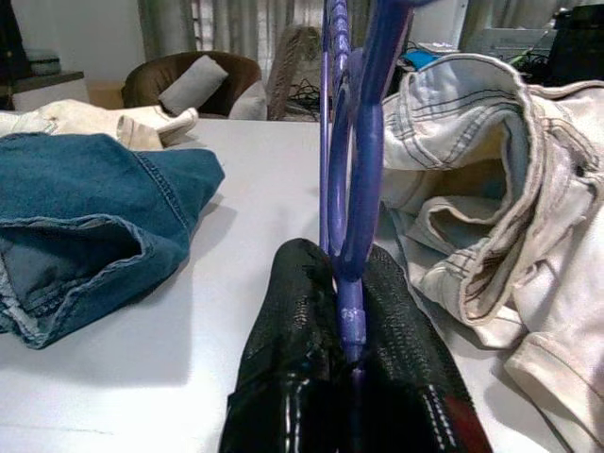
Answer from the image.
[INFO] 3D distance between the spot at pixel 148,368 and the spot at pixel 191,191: 16.1 cm
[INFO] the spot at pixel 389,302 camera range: 6.8 cm
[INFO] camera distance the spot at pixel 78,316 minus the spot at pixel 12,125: -22.2 cm
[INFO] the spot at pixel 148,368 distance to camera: 22.0 cm
